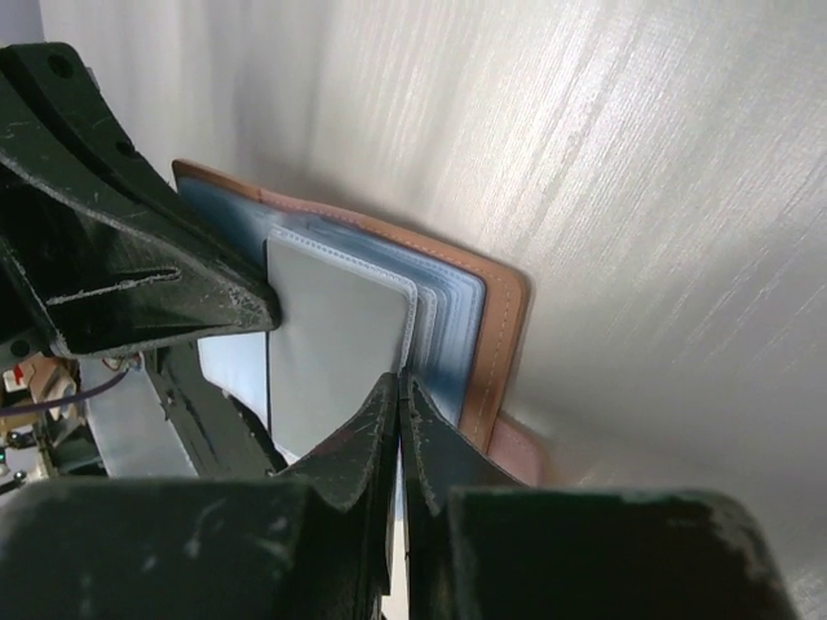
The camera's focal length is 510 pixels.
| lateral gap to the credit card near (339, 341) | left 19 mm |
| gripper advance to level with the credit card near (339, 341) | 15 mm |
